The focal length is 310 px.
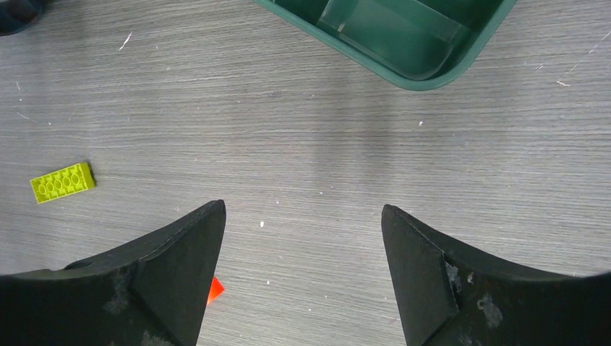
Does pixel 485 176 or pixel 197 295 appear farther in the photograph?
pixel 485 176

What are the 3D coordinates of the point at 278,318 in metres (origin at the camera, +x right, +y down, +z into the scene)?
(-0.030, 0.151, 0.324)

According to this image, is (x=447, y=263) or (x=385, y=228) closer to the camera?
(x=447, y=263)

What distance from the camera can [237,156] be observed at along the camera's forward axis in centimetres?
30.7

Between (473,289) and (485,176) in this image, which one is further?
(485,176)

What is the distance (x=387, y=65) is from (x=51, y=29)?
0.39 m

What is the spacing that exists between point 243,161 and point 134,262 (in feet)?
0.77

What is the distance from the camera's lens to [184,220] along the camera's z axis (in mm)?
116

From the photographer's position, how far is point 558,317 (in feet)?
0.16

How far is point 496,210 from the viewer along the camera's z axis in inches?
9.51

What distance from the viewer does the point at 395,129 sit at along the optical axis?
25.6 centimetres

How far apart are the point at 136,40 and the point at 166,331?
12.92 inches

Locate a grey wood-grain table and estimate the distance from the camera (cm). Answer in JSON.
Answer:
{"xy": [287, 145], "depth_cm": 28.8}

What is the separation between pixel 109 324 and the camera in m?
0.06

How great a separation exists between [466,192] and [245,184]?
19.8cm

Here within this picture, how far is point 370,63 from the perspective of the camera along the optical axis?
172 millimetres

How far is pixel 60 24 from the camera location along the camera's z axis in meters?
0.35

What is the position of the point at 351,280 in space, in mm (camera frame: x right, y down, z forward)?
(41, 99, 290)
